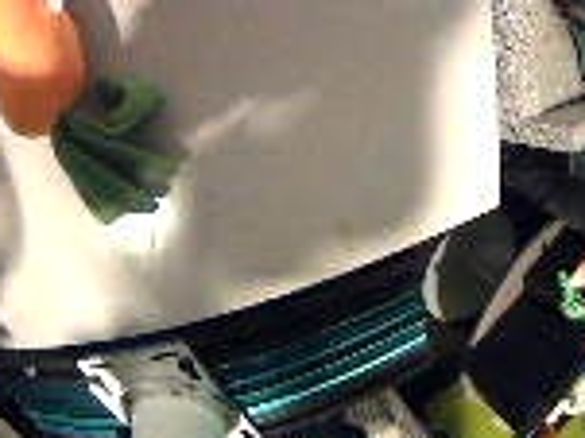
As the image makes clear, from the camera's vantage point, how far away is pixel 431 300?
4.294 feet

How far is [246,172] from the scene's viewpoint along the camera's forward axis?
7.43 inches

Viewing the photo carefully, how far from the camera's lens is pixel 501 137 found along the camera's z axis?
692 mm

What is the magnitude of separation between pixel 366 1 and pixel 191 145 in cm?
14.4

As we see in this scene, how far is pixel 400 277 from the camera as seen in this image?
0.29m

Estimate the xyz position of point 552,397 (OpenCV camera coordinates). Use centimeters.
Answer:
(53.6, 48.3, 46.5)

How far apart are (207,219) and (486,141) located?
23.2cm

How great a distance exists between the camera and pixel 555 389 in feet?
1.53

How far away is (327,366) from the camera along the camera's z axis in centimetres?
31.7

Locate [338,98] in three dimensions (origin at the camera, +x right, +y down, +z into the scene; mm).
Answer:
(27, -77, 179)

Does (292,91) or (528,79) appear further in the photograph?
(528,79)

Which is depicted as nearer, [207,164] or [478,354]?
[207,164]

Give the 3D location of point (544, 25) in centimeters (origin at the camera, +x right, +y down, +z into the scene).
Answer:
(65.1, -52.5, 46.1)

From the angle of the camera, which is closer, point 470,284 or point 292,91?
point 292,91

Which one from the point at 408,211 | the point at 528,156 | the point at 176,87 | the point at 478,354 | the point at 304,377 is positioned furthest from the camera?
the point at 528,156

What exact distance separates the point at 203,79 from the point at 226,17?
38 millimetres

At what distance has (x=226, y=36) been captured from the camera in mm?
157

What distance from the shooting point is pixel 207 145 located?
0.18 m

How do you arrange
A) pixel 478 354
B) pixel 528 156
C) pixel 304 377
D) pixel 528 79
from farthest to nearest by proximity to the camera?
pixel 528 156 > pixel 478 354 > pixel 528 79 > pixel 304 377

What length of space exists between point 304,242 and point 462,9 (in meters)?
0.22

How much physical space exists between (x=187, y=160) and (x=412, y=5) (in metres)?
0.18

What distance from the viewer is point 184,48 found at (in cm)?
15.6

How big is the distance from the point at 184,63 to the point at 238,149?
2.34 inches
